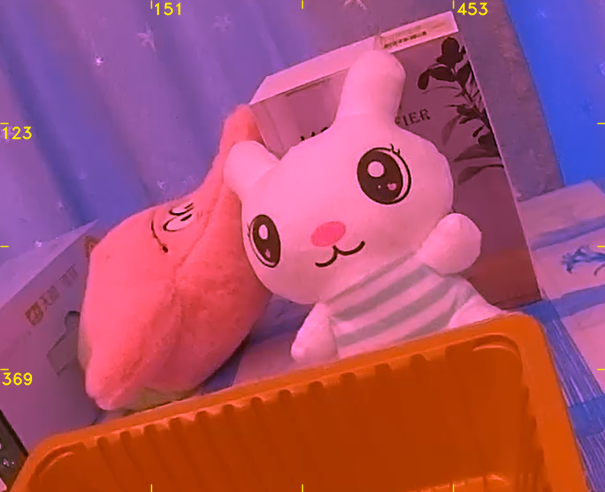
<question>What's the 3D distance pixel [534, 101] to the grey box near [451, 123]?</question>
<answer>About 229 millimetres</answer>
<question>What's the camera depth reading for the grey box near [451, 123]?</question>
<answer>About 377 millimetres</answer>
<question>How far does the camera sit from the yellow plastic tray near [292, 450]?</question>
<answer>About 293 millimetres</answer>
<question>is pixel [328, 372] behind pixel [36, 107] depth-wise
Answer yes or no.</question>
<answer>No</answer>
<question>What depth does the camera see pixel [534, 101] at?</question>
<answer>About 563 millimetres</answer>
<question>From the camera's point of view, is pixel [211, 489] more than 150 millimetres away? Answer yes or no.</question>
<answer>Yes</answer>
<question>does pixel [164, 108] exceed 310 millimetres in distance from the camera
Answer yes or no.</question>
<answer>Yes</answer>
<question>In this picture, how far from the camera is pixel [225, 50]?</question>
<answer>About 679 millimetres</answer>
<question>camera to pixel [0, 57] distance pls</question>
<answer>About 725 millimetres</answer>
